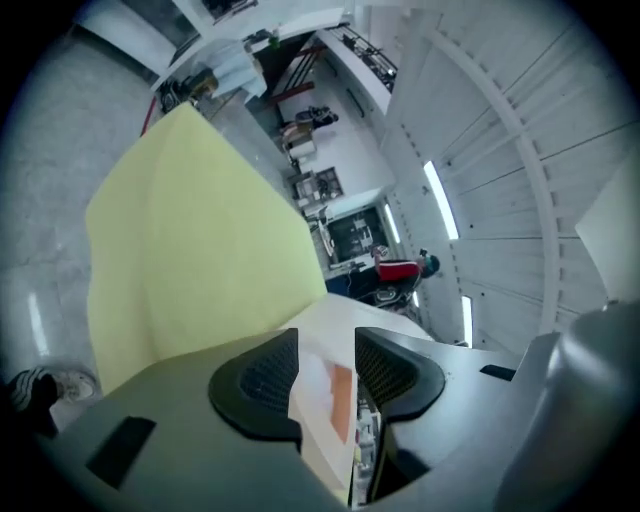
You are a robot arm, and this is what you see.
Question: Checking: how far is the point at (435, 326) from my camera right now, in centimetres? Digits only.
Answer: 393.8

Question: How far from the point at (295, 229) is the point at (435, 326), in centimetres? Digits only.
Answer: 551.2

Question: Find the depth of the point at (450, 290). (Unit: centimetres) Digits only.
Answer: 283.4

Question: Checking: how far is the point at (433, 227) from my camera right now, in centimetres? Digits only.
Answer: 290.6

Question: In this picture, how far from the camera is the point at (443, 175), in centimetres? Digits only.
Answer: 200.8

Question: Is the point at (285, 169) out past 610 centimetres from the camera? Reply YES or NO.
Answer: NO

